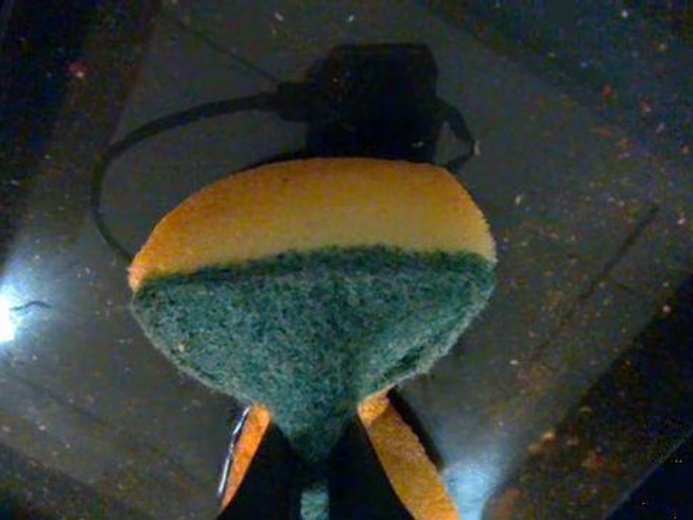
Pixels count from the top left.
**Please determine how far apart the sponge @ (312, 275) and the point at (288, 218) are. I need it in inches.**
0.4 inches.

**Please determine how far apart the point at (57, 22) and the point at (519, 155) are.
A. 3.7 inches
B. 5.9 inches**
A

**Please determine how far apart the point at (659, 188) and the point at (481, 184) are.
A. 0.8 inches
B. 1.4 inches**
B

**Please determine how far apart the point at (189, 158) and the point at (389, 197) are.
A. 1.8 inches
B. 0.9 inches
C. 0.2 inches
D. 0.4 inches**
A

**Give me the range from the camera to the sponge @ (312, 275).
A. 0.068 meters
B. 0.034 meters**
A

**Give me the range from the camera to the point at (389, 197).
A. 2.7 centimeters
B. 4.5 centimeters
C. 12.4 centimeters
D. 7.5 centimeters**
D

